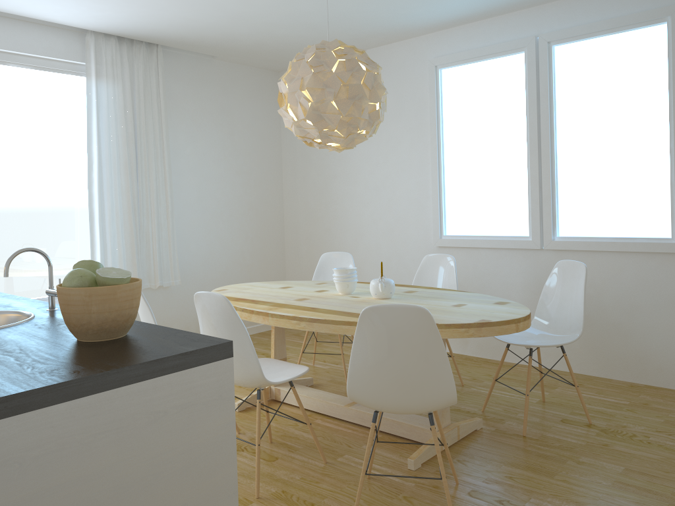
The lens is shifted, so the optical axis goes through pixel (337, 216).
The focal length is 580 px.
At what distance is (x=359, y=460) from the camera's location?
2902mm

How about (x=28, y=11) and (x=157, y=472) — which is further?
(x=28, y=11)

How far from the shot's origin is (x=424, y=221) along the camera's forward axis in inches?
199

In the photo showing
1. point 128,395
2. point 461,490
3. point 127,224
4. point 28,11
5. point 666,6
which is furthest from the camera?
point 127,224

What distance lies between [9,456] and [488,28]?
14.4 ft

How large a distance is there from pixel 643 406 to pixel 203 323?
267 centimetres

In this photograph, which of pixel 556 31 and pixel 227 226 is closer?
pixel 556 31

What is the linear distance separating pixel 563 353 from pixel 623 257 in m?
1.08

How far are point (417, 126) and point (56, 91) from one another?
2.94 meters

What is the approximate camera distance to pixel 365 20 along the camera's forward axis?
4.53 meters

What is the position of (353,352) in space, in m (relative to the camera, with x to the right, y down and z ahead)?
(0.06, 0.53, 2.26)

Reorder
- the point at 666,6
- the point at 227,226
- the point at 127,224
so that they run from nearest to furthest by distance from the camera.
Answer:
the point at 666,6, the point at 127,224, the point at 227,226

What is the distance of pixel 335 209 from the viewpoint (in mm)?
5734

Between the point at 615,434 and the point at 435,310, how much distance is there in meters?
1.22

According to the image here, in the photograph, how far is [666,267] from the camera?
382 cm

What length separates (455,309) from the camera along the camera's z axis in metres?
2.95

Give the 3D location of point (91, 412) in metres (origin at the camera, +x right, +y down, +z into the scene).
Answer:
(-0.49, 0.39, 1.15)

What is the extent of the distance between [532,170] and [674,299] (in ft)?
4.19

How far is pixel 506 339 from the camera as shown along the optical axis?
3.37 metres

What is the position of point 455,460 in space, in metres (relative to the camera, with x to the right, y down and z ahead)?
(0.58, 1.20, 2.86)

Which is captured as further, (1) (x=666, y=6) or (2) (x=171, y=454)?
(1) (x=666, y=6)

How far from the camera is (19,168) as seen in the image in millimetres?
4348

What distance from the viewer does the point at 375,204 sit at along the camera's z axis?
5.40 m
